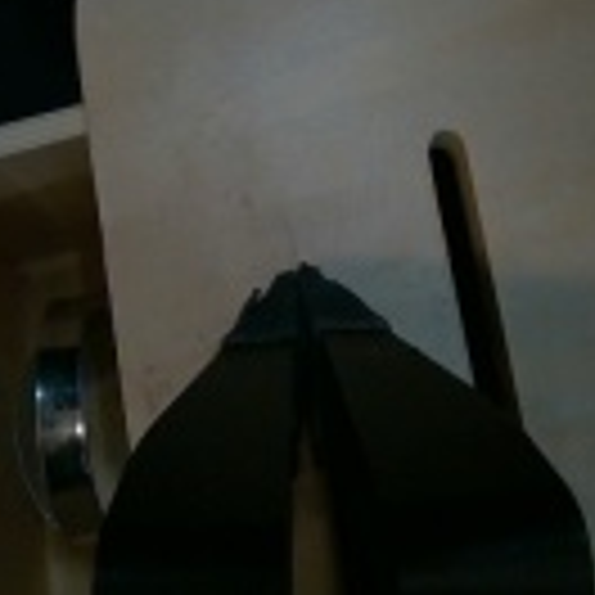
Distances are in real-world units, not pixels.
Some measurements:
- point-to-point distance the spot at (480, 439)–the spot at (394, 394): 1.6cm.
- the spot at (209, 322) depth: 12.6cm.
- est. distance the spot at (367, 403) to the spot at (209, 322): 3.7cm.
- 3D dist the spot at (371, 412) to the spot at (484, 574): 2.7cm.
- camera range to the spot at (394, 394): 10.1cm.
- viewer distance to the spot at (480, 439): 8.8cm.
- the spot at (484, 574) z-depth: 7.3cm.
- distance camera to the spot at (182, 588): 7.1cm.
